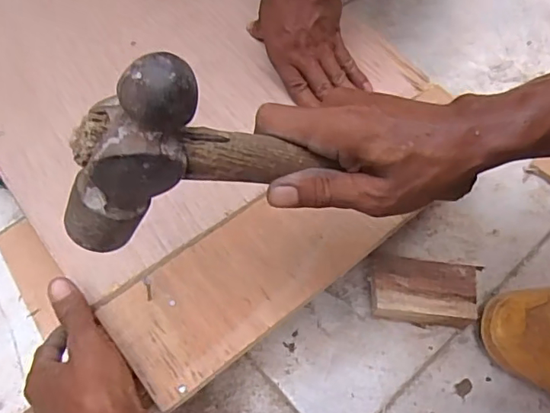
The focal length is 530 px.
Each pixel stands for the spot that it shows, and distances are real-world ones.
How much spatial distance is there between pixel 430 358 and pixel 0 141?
17.78 inches

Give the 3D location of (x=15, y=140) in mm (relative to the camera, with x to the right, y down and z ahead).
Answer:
(-236, -60, 480)

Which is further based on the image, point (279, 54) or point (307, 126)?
point (279, 54)

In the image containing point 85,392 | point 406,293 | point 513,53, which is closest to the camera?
point 85,392

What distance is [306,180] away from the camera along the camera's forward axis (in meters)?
0.288

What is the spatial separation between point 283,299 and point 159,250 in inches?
4.30

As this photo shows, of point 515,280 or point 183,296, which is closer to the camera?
point 183,296

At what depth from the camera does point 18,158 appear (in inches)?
18.50

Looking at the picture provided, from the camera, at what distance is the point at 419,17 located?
72.0cm

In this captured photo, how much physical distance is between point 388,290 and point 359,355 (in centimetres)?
7.1

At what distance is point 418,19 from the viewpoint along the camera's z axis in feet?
2.355

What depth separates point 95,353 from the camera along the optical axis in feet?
1.131

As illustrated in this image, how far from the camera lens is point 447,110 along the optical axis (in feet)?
0.981

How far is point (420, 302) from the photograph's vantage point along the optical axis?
19.64 inches

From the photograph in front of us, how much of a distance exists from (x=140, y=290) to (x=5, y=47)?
1.038 ft

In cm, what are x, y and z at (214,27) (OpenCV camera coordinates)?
(-7.0, -20.8, 61.2)

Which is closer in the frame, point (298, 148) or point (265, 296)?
point (298, 148)

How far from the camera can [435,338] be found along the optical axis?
0.519 meters

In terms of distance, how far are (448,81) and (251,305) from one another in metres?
0.414

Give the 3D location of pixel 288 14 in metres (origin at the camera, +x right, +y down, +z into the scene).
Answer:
(0.012, -0.176, 0.481)

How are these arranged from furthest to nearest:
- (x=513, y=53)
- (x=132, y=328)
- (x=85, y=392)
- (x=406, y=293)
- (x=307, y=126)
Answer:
(x=513, y=53)
(x=406, y=293)
(x=132, y=328)
(x=85, y=392)
(x=307, y=126)

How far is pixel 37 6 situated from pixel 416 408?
0.577 meters

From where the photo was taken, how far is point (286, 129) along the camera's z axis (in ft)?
0.930
